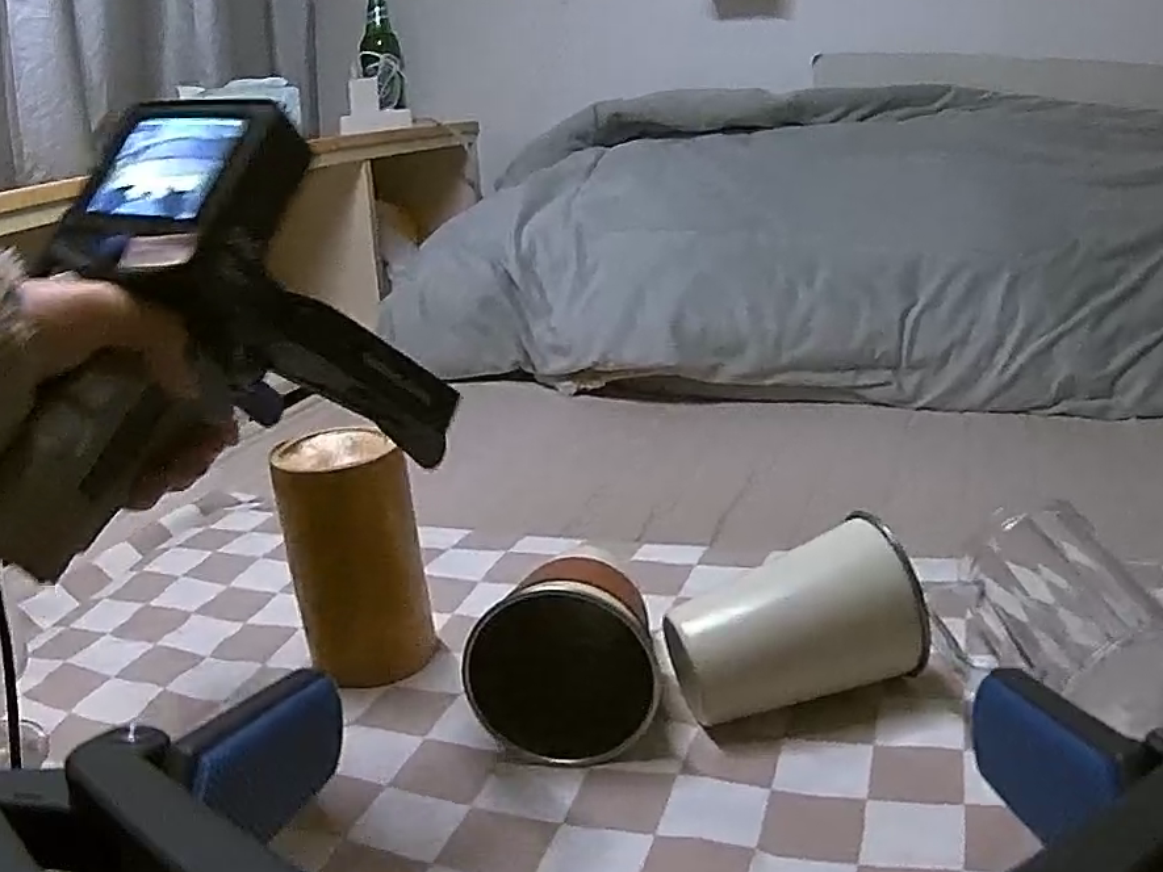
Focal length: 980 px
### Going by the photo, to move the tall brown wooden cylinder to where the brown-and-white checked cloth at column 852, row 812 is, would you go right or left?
right

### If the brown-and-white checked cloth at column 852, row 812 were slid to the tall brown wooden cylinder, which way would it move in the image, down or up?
up

